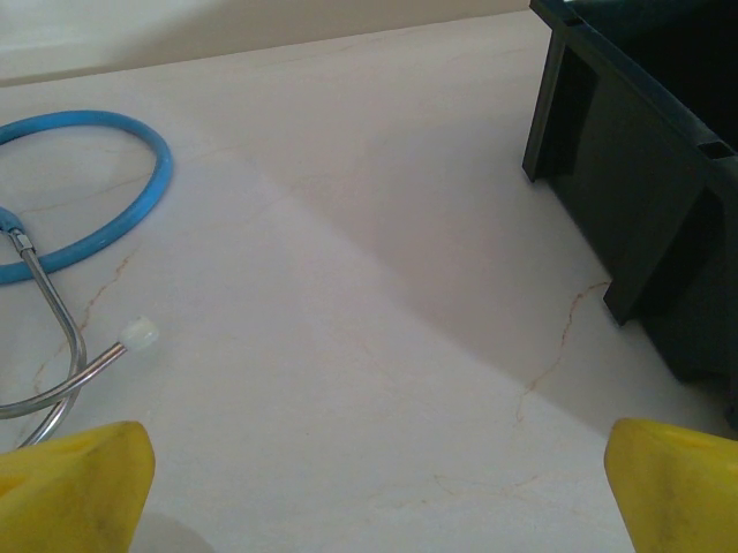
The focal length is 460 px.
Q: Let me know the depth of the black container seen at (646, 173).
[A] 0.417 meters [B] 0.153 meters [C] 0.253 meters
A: [B] 0.153 meters
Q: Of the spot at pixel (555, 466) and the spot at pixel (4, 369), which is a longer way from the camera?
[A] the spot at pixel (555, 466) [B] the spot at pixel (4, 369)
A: [B] the spot at pixel (4, 369)
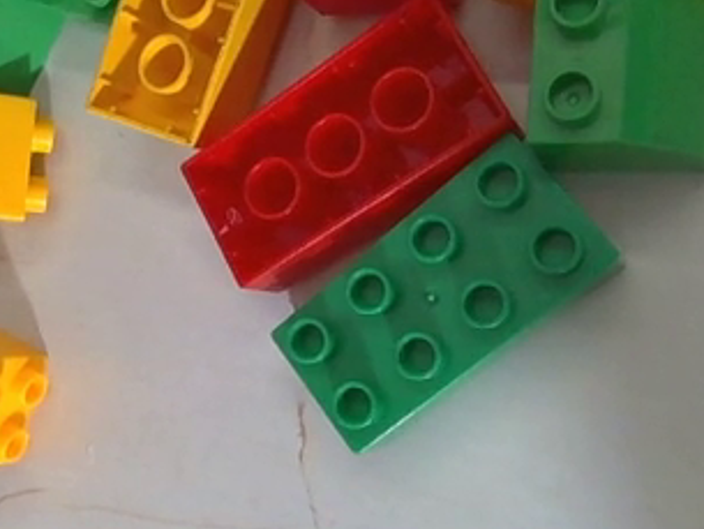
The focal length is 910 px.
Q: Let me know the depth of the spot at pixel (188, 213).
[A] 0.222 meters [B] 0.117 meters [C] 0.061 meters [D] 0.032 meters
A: [A] 0.222 meters
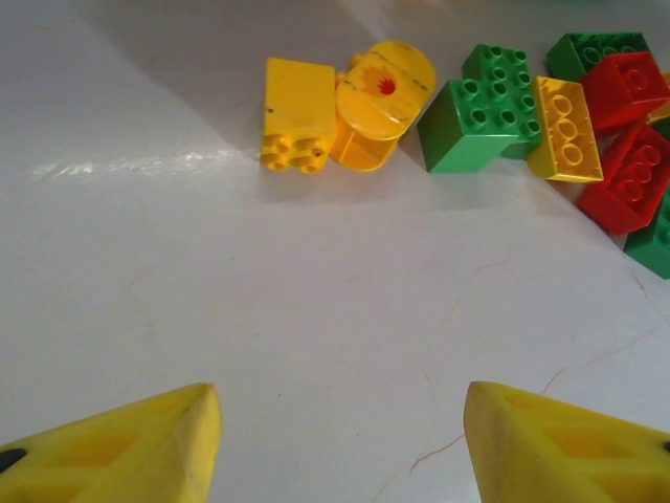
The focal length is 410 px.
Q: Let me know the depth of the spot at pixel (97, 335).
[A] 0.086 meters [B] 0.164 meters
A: [B] 0.164 meters
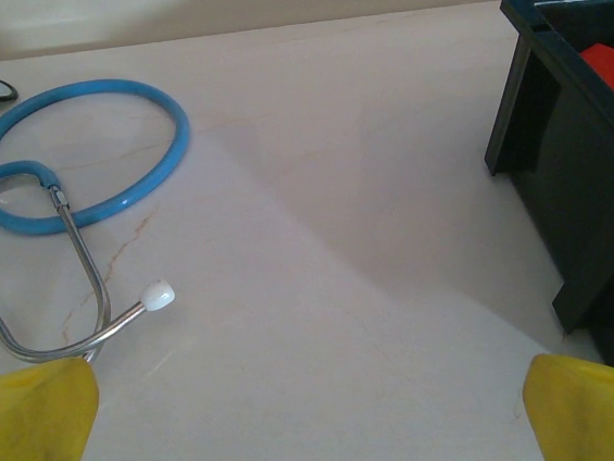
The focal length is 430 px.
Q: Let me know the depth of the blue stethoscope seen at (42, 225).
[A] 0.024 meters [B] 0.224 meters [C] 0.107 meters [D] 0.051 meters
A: [B] 0.224 meters
